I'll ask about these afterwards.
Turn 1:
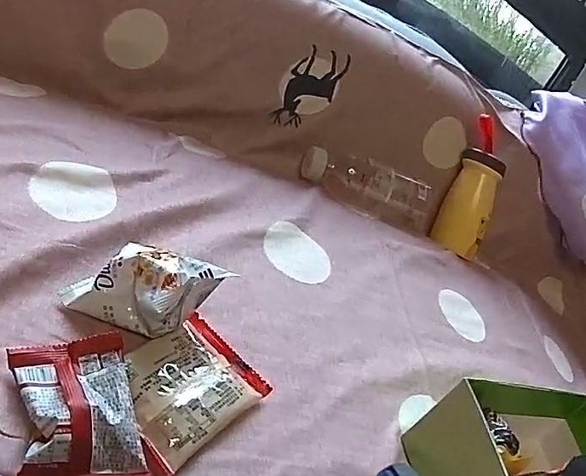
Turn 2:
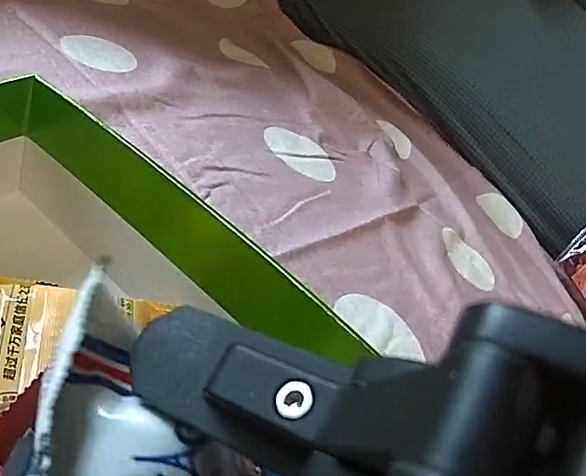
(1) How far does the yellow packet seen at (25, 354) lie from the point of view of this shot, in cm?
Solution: 15.3 cm
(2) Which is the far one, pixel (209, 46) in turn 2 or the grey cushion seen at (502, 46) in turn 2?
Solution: the grey cushion seen at (502, 46) in turn 2
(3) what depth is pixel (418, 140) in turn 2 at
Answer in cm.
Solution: 62.7 cm
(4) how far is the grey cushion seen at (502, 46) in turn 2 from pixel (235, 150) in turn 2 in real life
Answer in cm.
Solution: 47.0 cm
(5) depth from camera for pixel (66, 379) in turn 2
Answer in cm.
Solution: 8.0 cm
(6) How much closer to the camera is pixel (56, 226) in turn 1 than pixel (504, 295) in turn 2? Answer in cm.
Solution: 13.3 cm
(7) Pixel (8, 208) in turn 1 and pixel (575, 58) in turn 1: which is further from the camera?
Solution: pixel (575, 58) in turn 1
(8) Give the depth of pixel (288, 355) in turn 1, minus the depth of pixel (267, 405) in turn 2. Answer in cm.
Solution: 28.5 cm
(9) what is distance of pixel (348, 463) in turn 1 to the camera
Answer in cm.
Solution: 30.6 cm
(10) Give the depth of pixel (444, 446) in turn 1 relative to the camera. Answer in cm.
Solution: 31.4 cm
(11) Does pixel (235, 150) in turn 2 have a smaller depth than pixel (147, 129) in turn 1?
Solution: yes
